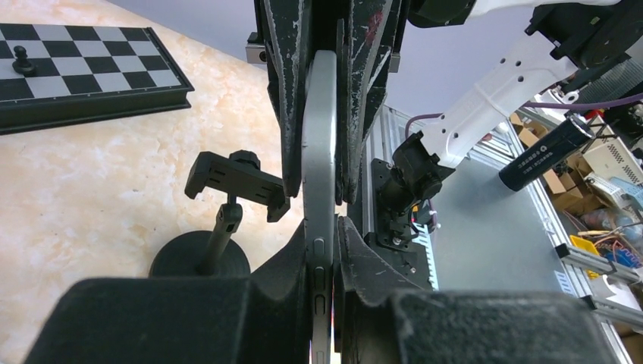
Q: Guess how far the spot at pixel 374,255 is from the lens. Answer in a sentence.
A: That's 9.9 cm.
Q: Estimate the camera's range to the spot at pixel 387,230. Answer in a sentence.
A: It's 55.6 cm away.
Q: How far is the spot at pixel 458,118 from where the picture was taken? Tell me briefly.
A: About 45.5 cm.
